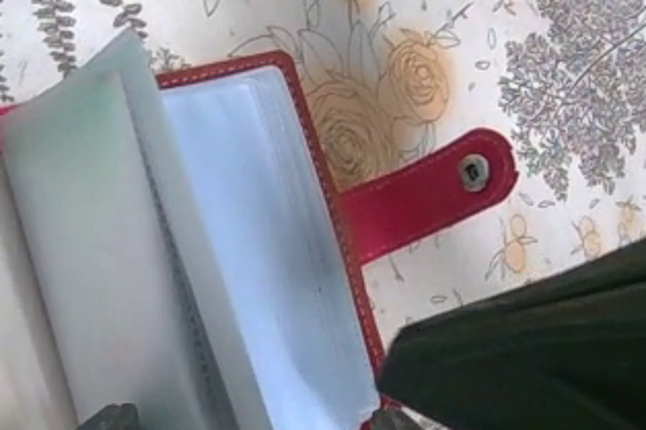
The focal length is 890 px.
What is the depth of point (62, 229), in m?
0.166
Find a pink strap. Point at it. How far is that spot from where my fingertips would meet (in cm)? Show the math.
Where the fingertips would meet: pixel (254, 421), depth ≈ 14.9 cm
Pink strap: pixel (459, 177), depth ≈ 23.7 cm
Forward = object depth − fingertip depth = 23.7 − 14.9 = 8.8 cm
Right of the fingertips ≈ 5.3 cm
Down from the fingertips ≈ -5.4 cm
Straight-line distance = √(forward² + right² + down²) = √(8.8² + 5.3² + (-5.4)²) = 11.6 cm
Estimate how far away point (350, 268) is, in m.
0.240
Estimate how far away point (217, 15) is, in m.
0.229
